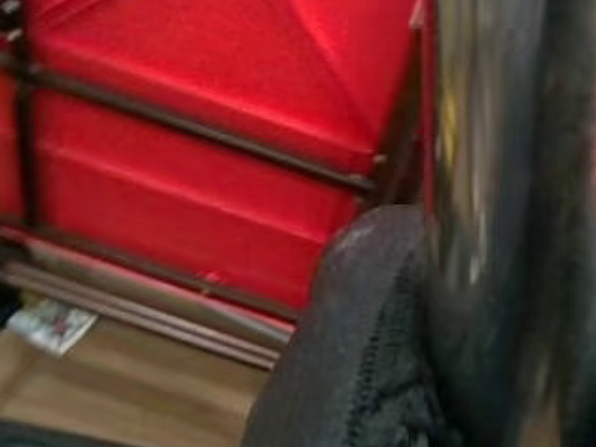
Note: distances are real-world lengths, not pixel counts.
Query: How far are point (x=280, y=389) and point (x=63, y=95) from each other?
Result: 0.724 metres.
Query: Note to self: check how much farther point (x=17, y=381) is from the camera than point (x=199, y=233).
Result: 0.189 metres.
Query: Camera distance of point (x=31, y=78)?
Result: 0.730 metres.
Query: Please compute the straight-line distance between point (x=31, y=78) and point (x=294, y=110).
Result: 0.246 metres.
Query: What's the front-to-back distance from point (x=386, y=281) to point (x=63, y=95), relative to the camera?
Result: 0.673 metres.
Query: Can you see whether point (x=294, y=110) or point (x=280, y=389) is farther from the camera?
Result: Point (x=294, y=110).
